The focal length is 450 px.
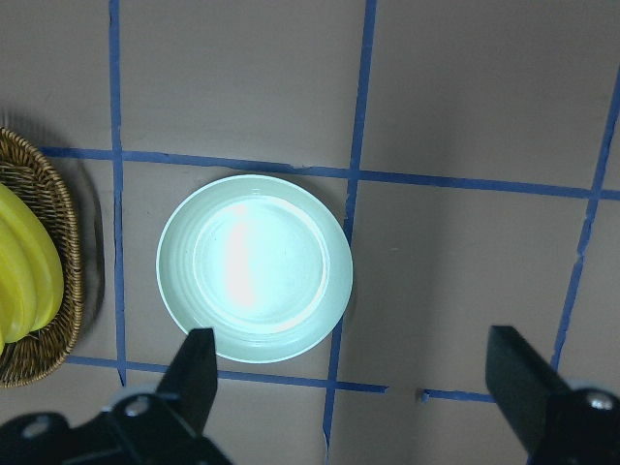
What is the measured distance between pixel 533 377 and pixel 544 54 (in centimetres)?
39.9

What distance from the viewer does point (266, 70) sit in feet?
1.42

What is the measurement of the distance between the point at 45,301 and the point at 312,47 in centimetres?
36.2

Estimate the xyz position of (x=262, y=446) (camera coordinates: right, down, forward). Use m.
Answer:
(-0.066, 0.255, 0.535)

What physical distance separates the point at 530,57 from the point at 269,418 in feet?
1.53

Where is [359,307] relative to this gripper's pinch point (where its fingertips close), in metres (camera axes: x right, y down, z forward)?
(0.034, 0.044, 0.328)

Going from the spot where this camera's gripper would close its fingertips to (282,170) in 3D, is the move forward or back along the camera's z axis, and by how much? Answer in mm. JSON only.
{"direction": "forward", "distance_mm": 296}

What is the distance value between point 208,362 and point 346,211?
1.107ft

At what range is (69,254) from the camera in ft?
1.48

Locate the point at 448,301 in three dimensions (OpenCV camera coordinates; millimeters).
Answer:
(139, 75, 481)

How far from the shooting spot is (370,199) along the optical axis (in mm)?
458

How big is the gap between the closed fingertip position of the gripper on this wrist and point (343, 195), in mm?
309

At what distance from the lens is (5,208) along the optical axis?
42.2 cm

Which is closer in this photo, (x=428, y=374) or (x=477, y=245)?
(x=477, y=245)

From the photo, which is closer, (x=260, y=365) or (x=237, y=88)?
(x=237, y=88)

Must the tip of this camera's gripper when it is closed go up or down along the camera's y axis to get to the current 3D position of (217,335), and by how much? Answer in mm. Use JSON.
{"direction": "down", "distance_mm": 73}

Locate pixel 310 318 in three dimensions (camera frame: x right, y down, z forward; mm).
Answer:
(-7, 92, 479)

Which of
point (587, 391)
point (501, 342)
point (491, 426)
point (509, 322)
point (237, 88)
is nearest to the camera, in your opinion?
point (587, 391)

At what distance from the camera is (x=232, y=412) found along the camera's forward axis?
0.53m

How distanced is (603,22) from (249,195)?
366 millimetres

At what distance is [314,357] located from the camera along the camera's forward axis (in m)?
0.50

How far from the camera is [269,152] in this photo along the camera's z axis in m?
0.45

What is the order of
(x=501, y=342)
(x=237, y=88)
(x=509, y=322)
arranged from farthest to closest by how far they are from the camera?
1. (x=509, y=322)
2. (x=237, y=88)
3. (x=501, y=342)

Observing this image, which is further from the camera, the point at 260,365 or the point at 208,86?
the point at 260,365

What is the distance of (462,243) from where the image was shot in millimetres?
465

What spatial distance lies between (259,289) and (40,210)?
0.24 meters

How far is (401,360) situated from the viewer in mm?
500
